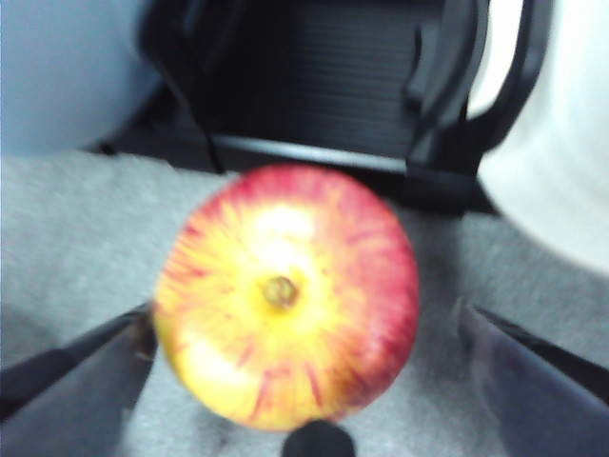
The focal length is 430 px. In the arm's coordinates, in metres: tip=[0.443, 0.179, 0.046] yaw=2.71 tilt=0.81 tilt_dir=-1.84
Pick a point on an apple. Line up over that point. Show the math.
Apple: pixel (285, 295)
Spot straight below the gripper: (311, 309)
Error right in the picture ~ 0.000 m
Error up in the picture ~ -0.004 m
Picture right, in the arm's axes = (cos(yaw), sin(yaw)) = (cos(2.71), sin(2.71)) = (-0.908, 0.418)
Picture up, in the arm's axes = (-sin(yaw), cos(yaw)) = (-0.418, -0.908)
Move = error right * picture right + error up * picture up = 0.000 * (-0.908, 0.418) + (-0.004) * (-0.418, -0.908) = (0.002, 0.004) m
Target = tip + move = (0.443, 0.179) + (0.002, 0.004) = (0.445, 0.183) m
Distance to move = sqrt(0.002**2 + 0.004**2) = 0.004 m
Already lined up (within 0.02 m)? 0.004 < 0.02, so yes
